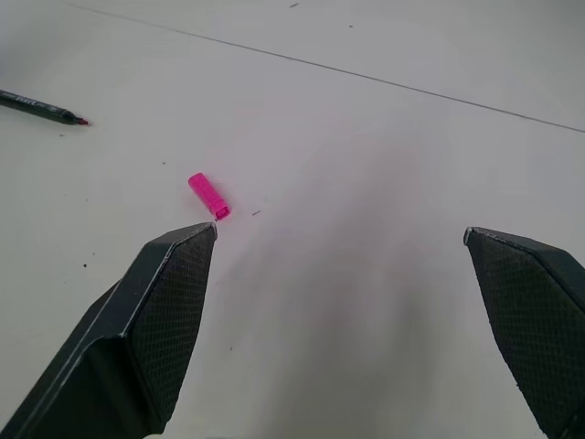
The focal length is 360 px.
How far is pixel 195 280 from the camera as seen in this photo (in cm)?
8.5

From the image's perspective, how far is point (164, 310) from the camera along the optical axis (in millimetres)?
68

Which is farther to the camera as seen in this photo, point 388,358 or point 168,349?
point 388,358

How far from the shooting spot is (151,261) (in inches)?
2.77

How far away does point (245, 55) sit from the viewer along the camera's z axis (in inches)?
10.86

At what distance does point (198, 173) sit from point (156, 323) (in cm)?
14.2

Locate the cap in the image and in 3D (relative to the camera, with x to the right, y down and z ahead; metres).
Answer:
[208,196], at (-0.041, -0.012, 0.190)

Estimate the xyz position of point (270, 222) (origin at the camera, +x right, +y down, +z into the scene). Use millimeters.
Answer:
(-9, 2, 189)

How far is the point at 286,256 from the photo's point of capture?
0.18 m

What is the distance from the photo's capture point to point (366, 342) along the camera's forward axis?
15.1 cm

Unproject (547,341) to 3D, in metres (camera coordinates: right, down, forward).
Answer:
(0.050, 0.024, 0.069)

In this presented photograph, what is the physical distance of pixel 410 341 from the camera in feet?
0.48

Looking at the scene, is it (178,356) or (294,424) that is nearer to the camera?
(178,356)

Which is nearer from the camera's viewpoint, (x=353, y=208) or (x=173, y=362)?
(x=173, y=362)

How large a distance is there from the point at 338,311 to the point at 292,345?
2.6 cm

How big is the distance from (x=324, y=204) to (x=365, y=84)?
4.47 inches

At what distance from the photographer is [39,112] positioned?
24.0cm
